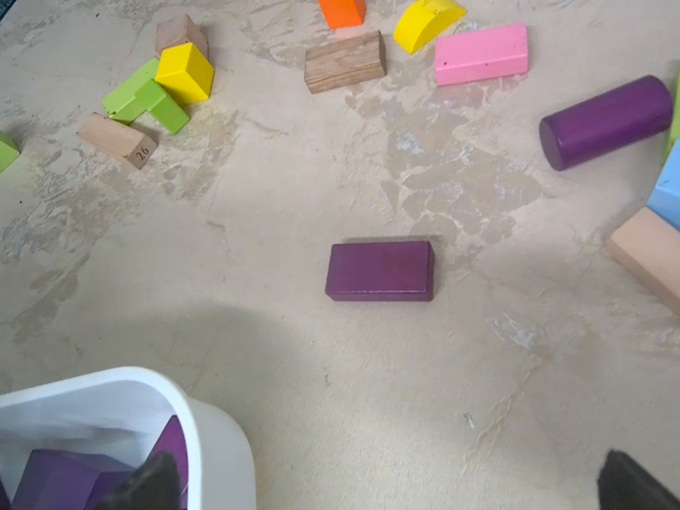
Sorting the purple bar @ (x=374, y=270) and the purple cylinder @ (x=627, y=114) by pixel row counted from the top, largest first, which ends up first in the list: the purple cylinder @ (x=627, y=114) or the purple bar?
The purple bar
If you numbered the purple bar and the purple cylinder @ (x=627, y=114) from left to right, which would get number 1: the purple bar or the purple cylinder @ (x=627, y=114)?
The purple bar
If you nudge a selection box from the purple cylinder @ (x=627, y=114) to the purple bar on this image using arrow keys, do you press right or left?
Left
